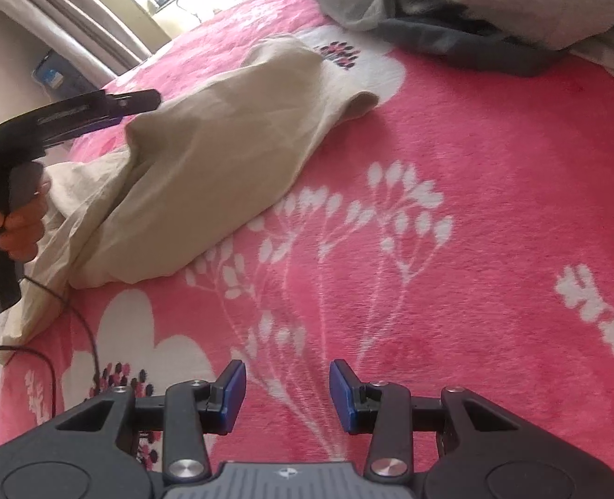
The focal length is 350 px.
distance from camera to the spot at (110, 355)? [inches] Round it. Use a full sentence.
In this image, the depth of the spot at (110, 355) is roughly 11in.
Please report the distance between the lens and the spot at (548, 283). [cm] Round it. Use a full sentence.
From the lens, the spot at (548, 283) is about 15cm away.
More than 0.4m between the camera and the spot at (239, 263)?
no
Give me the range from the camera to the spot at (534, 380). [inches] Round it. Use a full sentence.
The distance between the lens and the spot at (534, 380) is 5in.
